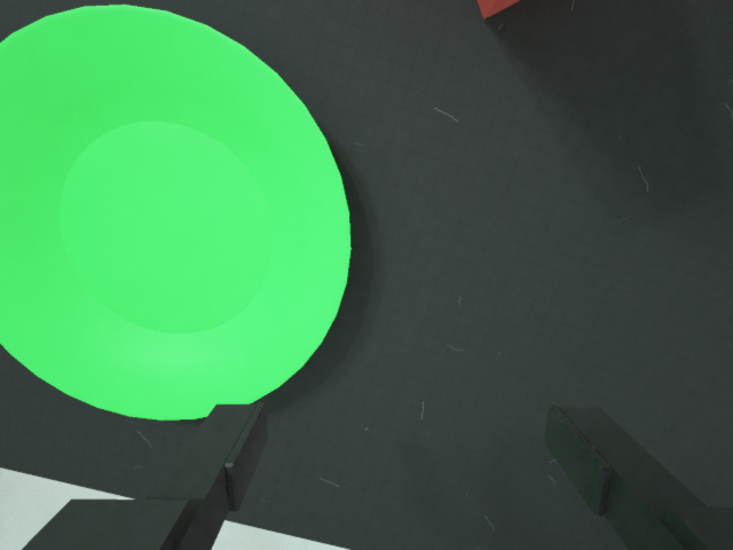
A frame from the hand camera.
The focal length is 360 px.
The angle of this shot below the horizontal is 77 deg.
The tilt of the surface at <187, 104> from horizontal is 21 deg.
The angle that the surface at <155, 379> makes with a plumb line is 61 deg.
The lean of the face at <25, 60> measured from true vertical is 61 deg.
